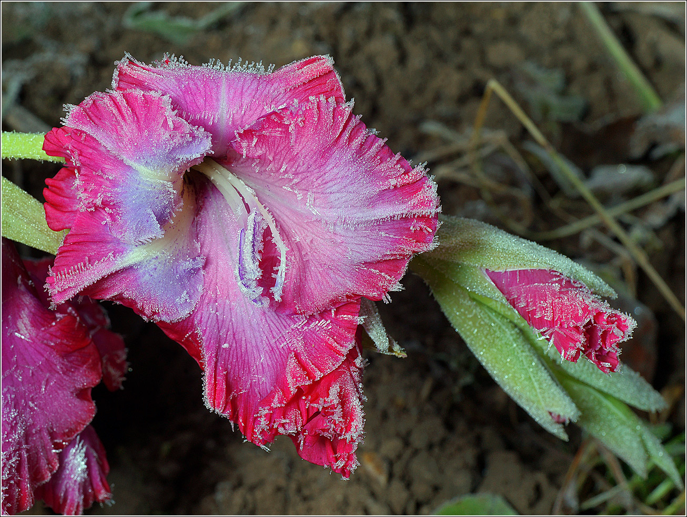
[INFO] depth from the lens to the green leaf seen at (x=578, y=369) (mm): 242
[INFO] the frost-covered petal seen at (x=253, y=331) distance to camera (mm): 201
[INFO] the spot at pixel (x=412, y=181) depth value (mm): 188
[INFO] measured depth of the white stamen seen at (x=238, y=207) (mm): 199
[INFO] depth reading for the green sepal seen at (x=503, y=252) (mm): 219
